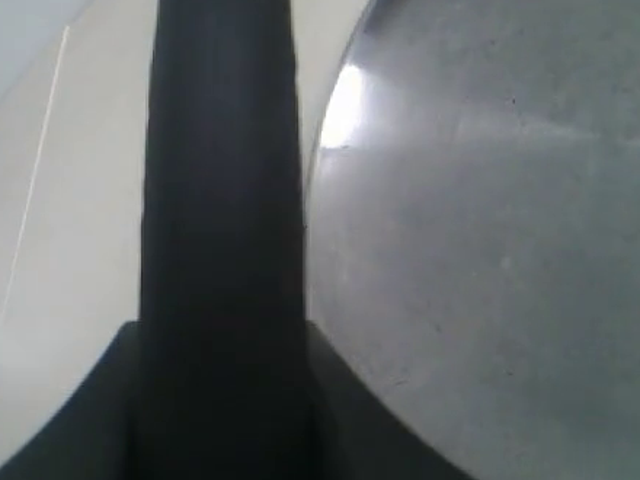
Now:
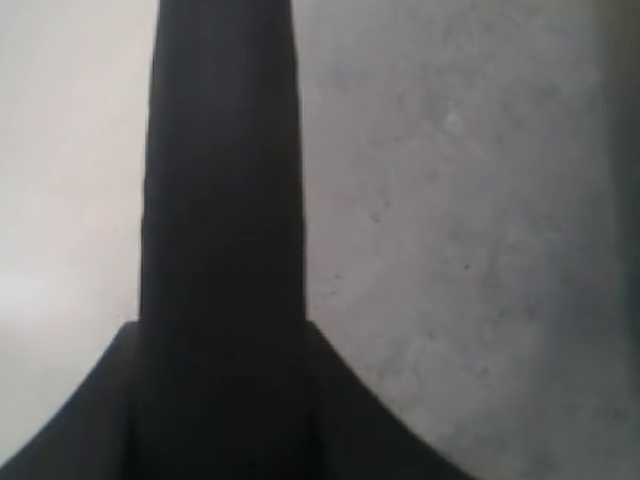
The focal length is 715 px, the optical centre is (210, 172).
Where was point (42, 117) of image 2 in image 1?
[106, 194]
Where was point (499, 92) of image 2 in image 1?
[542, 251]
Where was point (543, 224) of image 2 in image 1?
[570, 351]
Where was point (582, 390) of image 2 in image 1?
[591, 471]
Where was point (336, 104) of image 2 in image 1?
[410, 236]
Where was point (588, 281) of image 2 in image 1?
[600, 394]
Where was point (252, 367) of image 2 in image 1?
on the gripper
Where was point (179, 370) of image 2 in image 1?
on the gripper
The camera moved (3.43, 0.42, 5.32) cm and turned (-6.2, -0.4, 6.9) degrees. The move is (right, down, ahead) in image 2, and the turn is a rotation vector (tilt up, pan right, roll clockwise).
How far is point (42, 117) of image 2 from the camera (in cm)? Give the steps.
In image 1: (106, 194)
Lens distortion: small
With the camera's turn undone = (106, 194) rotated by (6.2, 0.4, -6.9) degrees = (110, 129)
Disparity in x = 110 - 42 = 68 px
Pixels from centre = 110 - 210 = -100 px
Depth = (focal length * move right - pixels from centre * move ahead) / disparity = (715 * 3.43 - (-100) * 5.32) / 68 = (2452.45 - (-532)) / 68 = 2984.45 / 68 = 43.9 cm
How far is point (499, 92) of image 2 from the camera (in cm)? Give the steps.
In image 1: (542, 251)
Lens distortion: small
With the camera's turn undone = (542, 251) rotated by (6.2, 0.4, -6.9) degrees = (549, 133)
Disparity in x = 549 - 499 = 50 px
Pixels from centre = 549 - 210 = 339 px
Depth = (focal length * move right - pixels from centre * move ahead) / disparity = (715 * 3.43 - 339 * 5.32) / 50 = (2452.45 - 1803.48) / 50 = 648.97 / 50 = 13.0 cm
